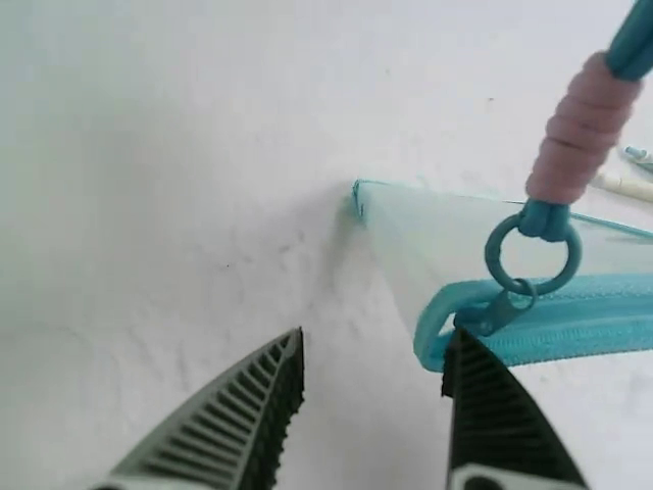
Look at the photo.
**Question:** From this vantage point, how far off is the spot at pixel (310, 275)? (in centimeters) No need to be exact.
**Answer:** about 33 cm

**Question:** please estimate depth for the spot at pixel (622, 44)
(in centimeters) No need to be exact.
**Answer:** about 10 cm

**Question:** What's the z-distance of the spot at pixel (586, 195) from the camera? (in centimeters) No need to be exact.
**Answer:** about 36 cm

